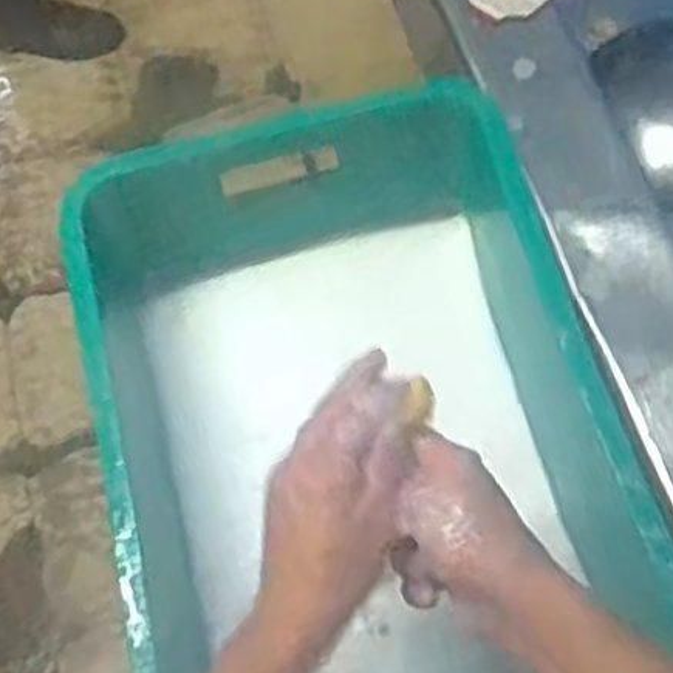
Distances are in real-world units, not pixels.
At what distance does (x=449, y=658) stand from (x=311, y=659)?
1.070 feet

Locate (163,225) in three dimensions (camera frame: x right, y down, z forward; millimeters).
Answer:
(-156, -100, 944)

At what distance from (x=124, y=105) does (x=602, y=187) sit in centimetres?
147.3

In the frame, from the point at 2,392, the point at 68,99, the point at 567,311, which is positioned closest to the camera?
the point at 567,311

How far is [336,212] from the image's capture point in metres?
0.99

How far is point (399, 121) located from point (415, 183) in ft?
0.20

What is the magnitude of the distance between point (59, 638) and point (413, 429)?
4.005 ft

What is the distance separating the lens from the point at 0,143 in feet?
6.76

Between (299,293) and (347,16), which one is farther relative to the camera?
(347,16)

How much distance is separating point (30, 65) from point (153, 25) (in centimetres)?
27.8

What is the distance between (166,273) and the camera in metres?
0.96

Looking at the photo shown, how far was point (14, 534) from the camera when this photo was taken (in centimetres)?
173.3

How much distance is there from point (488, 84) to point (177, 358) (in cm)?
37.6

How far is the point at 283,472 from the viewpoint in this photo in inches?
23.29

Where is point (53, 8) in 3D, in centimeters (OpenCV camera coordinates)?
(-59.0, -68.4, 218.8)

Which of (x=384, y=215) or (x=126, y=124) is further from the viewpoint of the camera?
(x=126, y=124)

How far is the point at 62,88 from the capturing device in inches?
84.01

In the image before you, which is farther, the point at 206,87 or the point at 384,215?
the point at 206,87

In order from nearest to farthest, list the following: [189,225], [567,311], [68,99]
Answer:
[567,311] → [189,225] → [68,99]

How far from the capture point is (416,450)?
62.2 cm

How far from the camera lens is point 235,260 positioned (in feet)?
3.22

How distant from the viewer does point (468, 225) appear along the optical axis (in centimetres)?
99.3

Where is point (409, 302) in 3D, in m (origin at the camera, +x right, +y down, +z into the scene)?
(0.071, -0.033, 1.021)
